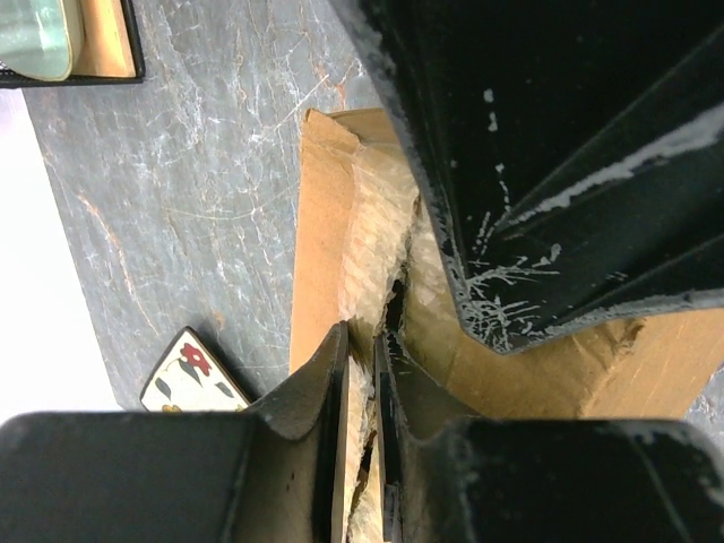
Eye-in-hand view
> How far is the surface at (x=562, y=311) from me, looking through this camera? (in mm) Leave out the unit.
80
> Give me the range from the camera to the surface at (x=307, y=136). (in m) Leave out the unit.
0.136
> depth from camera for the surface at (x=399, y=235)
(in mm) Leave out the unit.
119
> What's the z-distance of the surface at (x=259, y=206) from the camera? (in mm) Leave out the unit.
343
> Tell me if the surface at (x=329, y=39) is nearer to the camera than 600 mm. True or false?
True.
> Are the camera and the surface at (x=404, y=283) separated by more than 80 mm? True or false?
True.
